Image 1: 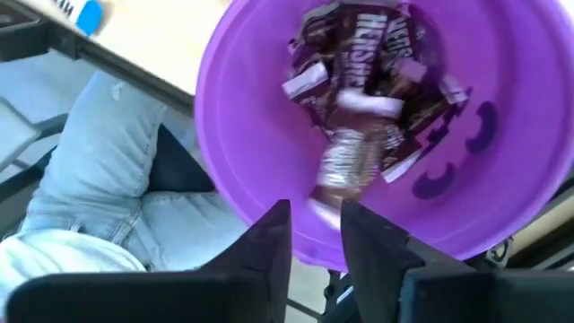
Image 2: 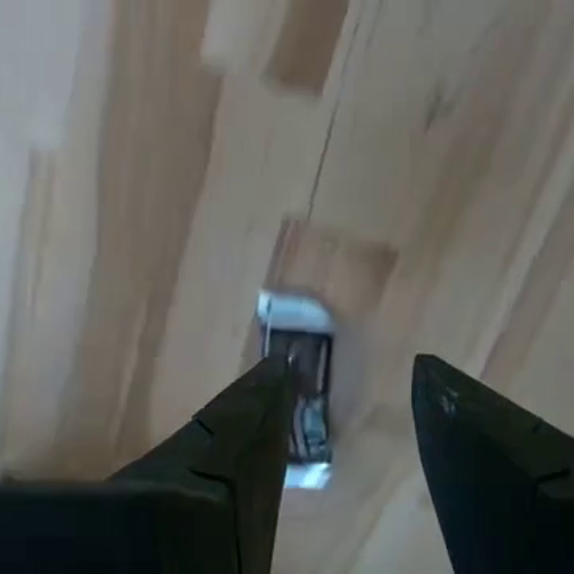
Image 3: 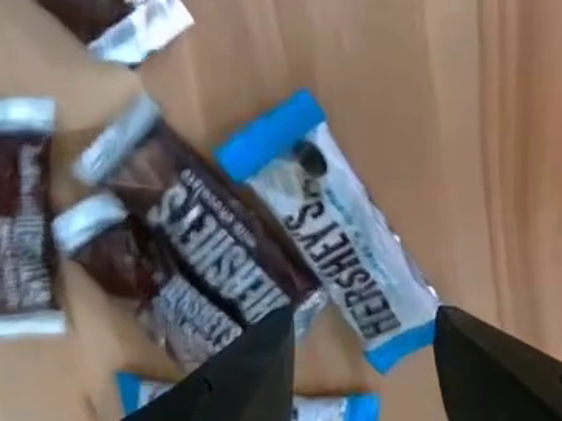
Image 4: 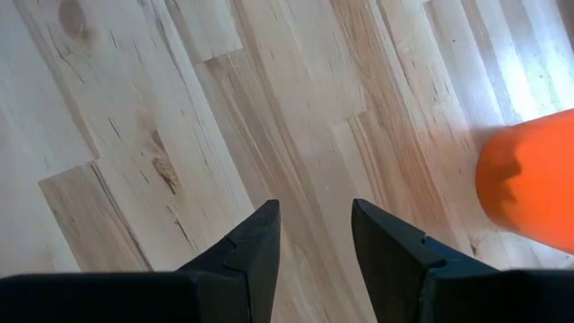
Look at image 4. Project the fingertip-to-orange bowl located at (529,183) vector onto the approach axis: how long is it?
Roughly 115 mm
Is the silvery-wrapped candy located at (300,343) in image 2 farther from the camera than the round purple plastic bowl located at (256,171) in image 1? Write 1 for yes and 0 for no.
1
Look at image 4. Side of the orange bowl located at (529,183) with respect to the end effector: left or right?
Right
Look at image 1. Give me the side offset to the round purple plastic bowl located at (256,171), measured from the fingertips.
Left by 31 mm
